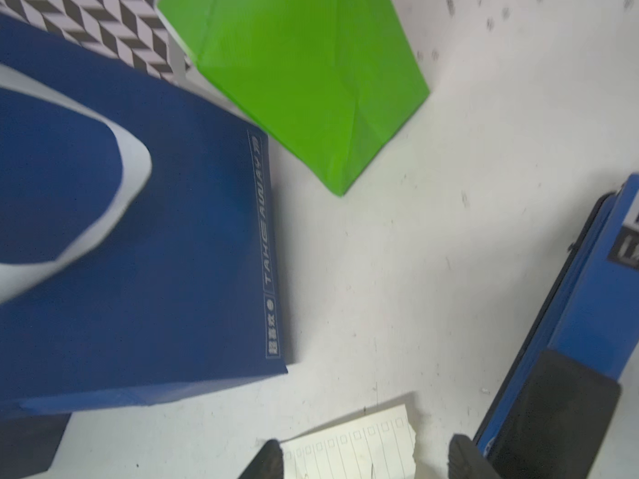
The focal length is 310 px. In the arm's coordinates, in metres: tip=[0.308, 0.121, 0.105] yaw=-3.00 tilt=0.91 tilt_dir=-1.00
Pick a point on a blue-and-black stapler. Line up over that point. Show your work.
Blue-and-black stapler: pixel (596, 300)
Where the gripper would land: (424, 423)
Offset right in the picture ≈ 0.079 m
Offset up in the picture ≈ 0.047 m
Picture right, in the arm's axes = (cos(yaw), sin(yaw)) = (cos(-3.00), sin(-3.00)) = (-0.990, -0.141)
Picture up, in the arm's axes = (-sin(yaw), cos(yaw)) = (0.141, -0.990)
Move = offset right · picture right + offset up · picture up = 0.079 · (-0.990, -0.141) + 0.047 · (0.141, -0.990) = (-0.072, -0.058) m
New position = tip + move = (0.308, 0.121) + (-0.072, -0.058) = (0.236, 0.063) m
Distance to move = √((-0.072)² + (-0.058)²) = 0.092 m
Already lined up (within 0.02 m)? 0.092 ≥ 0.02, so no
